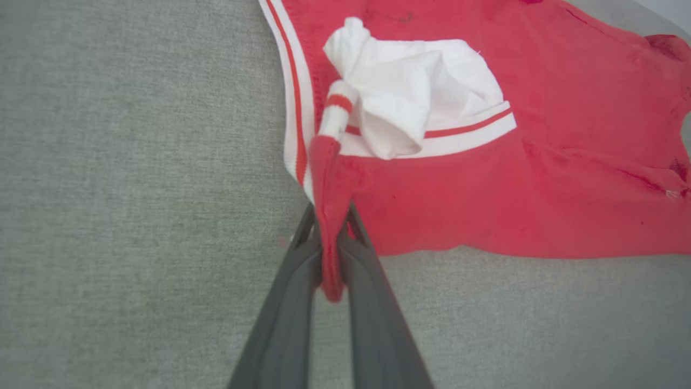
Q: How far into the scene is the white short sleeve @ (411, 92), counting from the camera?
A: 10.9 cm.
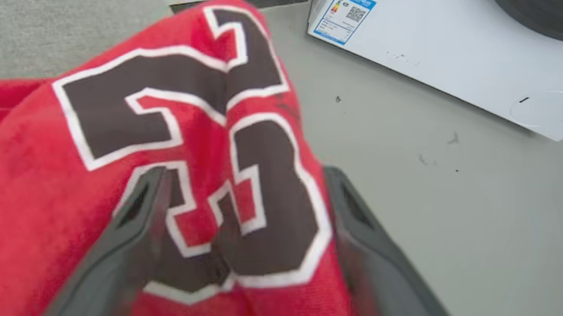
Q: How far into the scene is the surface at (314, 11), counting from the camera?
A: 82.5 cm.
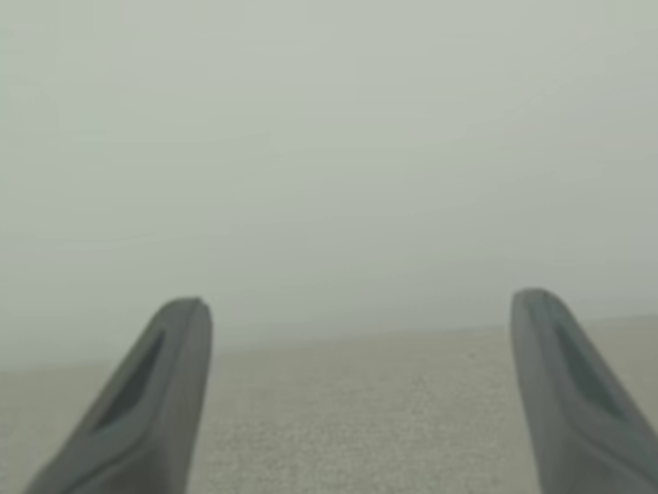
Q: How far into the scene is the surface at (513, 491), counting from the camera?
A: 31.4 cm.
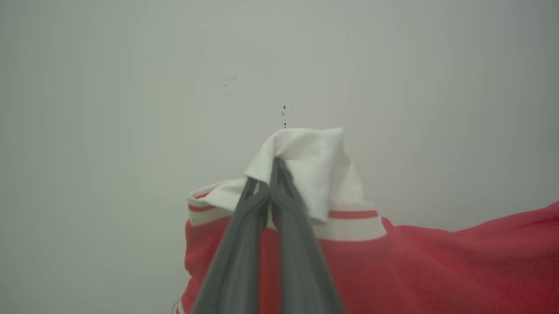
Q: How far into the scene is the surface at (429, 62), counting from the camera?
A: 36.1 cm.
